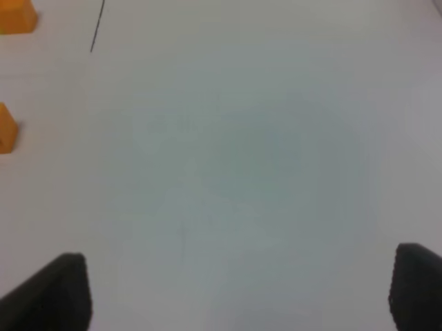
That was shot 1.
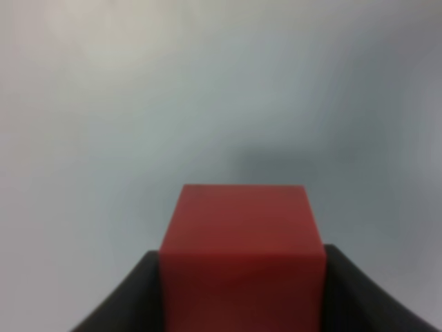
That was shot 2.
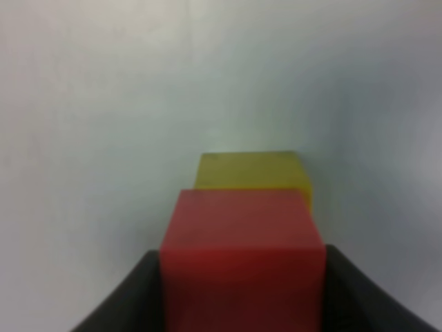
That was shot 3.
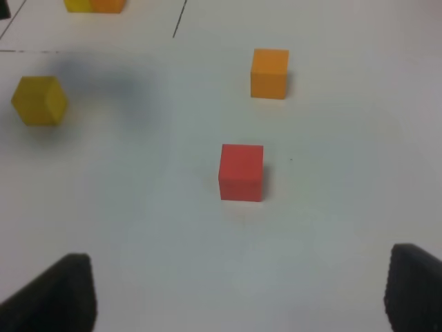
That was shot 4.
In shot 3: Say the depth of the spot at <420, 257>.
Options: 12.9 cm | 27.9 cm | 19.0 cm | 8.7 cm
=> 19.0 cm
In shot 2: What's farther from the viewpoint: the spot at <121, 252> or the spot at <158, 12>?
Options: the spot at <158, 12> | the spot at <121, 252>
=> the spot at <121, 252>
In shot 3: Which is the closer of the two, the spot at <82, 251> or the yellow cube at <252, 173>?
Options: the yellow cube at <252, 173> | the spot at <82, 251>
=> the yellow cube at <252, 173>
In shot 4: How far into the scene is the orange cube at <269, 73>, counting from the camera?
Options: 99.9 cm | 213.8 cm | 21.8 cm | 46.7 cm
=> 46.7 cm
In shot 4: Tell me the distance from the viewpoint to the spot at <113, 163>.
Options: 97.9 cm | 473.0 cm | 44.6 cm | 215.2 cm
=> 44.6 cm
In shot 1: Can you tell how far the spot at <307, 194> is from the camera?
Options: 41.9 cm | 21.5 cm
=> 41.9 cm
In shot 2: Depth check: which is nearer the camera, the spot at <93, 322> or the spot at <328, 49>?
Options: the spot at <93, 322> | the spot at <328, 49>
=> the spot at <93, 322>
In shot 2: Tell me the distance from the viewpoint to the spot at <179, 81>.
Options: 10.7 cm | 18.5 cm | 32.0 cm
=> 18.5 cm
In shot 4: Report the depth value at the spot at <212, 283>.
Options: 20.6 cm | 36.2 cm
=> 36.2 cm
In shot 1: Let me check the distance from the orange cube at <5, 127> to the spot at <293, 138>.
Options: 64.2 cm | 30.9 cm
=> 30.9 cm
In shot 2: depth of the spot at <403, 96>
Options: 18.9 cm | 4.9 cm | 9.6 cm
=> 18.9 cm
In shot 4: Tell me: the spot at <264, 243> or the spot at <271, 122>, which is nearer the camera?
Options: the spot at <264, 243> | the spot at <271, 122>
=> the spot at <264, 243>
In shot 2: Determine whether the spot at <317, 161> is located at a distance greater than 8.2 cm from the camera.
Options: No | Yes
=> Yes
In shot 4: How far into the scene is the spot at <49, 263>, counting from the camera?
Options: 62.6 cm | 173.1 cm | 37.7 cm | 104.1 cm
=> 37.7 cm
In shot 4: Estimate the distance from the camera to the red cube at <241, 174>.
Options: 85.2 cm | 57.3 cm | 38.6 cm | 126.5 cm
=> 38.6 cm
